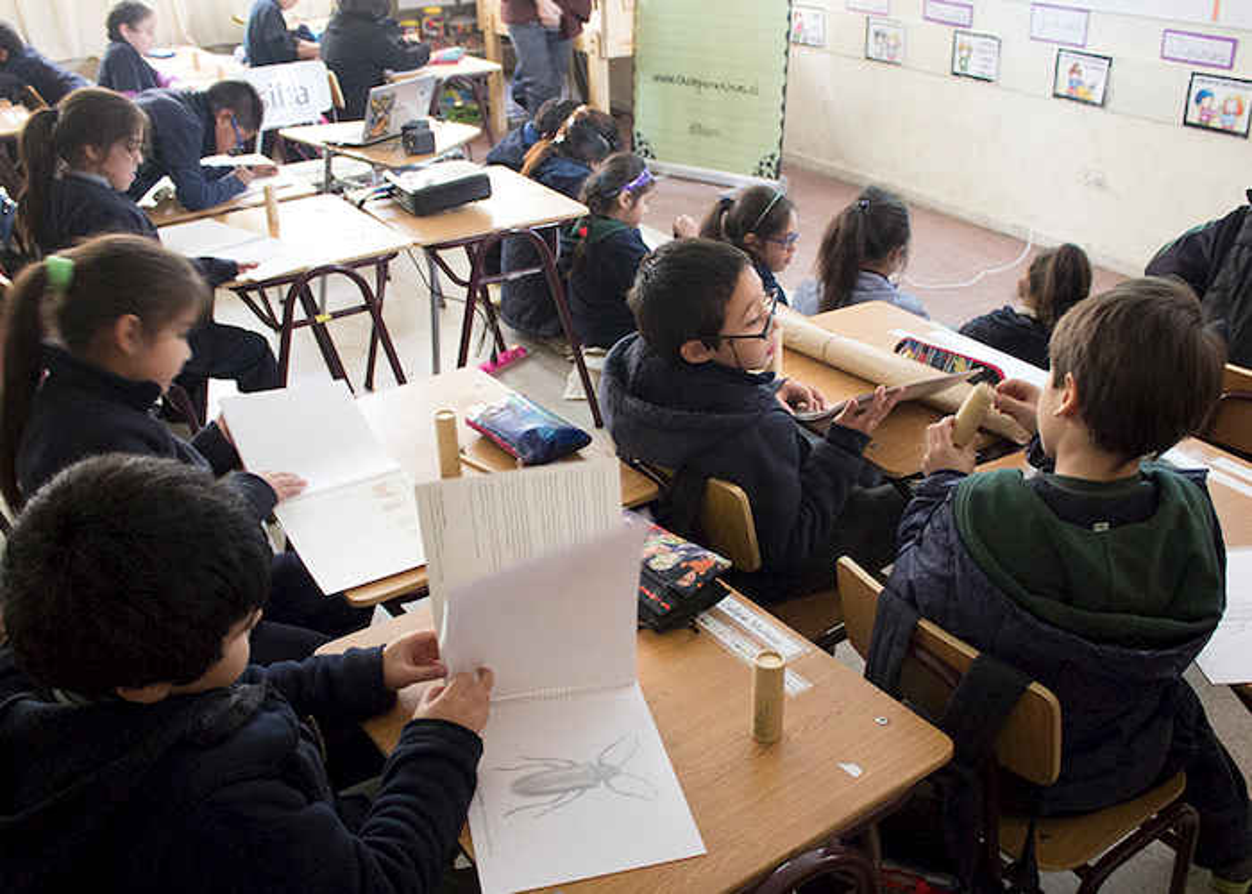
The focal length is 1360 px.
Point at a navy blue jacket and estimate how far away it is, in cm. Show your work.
Position in the image: (1057, 657)
Edges: (918, 489), (1179, 767)
Size in the image = √((1179 - 918)² + (767 - 489)²) = 381 px
Real size ≈ 50.4 cm
Distance from the camera = focal length × real size / size in the image = 1360 × 50.4 / 381 = 179.9 cm
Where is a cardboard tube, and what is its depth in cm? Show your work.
Position in the image: (882, 369)
Edges: (778, 317), (1029, 438)
Size in the image = √((1029 - 778)² + (438 - 317)²) = 279 px
Real size ≈ 53.0 cm
Distance from the camera = focal length × real size / size in the image = 1360 × 53.0 / 279 = 258.4 cm
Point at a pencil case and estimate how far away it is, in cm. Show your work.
Position in the image: (528, 430)
Edges: (471, 412), (585, 446)
Size in the image = √((585 - 471)² + (446 - 412)²) = 119 px
Real size ≈ 19.9 cm
Distance from the camera = focal length × real size / size in the image = 1360 × 19.9 / 119 = 227.4 cm
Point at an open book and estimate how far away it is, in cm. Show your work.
Position in the image: (337, 478)
Edges: (267, 392), (396, 573)
Size in the image = √((396 - 267)² + (573 - 392)²) = 222 px
Real size ≈ 36.2 cm
Distance from the camera = focal length × real size / size in the image = 1360 × 36.2 / 222 = 221.8 cm
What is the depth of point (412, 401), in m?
2.477
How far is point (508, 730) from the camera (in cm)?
168.6
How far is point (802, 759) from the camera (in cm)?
167.5
